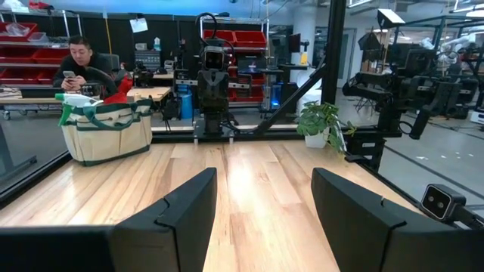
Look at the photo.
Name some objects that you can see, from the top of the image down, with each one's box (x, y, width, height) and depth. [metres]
metal shelving rack: [200, 17, 69, 91]; 4.729 m
red storage bin: [234, 31, 32, 17]; 4.584 m
black computer monitor: [287, 33, 14, 20]; 3.967 m
red storage bin: [33, 48, 37, 16]; 4.149 m
black computer monitor: [405, 49, 31, 27]; 0.719 m
red storage bin: [0, 69, 39, 16]; 4.102 m
red storage bin: [37, 70, 20, 15]; 4.191 m
red cloth: [104, 75, 29, 29]; 0.674 m
green potted plant: [296, 101, 59, 51]; 0.661 m

